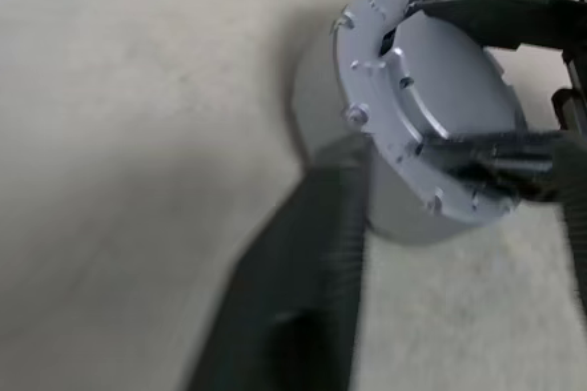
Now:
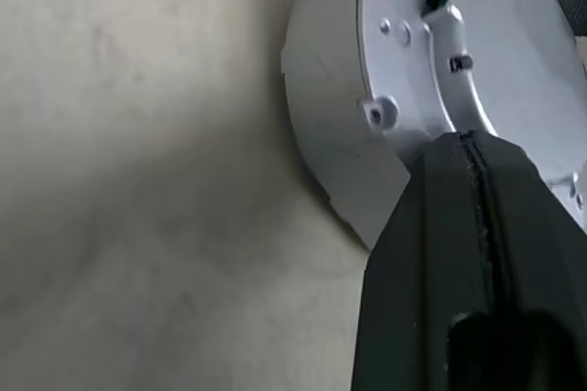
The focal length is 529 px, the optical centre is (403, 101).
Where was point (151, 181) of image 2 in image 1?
[225, 160]
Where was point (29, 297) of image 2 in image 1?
[157, 216]
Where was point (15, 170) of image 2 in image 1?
[150, 144]
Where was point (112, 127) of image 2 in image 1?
[202, 126]
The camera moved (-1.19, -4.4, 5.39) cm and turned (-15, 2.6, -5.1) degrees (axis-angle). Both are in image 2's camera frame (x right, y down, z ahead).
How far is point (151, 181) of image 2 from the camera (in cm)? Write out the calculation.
Same point in image 1: (225, 160)
Lens distortion: small
Without the rotation = (225, 160) rotated by (15, -2.6, 5.1) degrees = (198, 3)
Disparity in y = 3 - 181 = -178 px
Pixels from centre = 3 - 101 = -98 px
Depth = (focal length · move down - pixels from centre · move ahead) / disparity = (529 · (-4.4) - (-98) · 5.39) / (-178) = (-2327.6 - (-528.22)) / (-178) = -1799.38 / (-178) = 10.1 cm
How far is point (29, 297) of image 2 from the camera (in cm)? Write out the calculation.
Same point in image 1: (157, 216)
Lens distortion: too large to triangulate
Estimated depth ≈ 8.4 cm
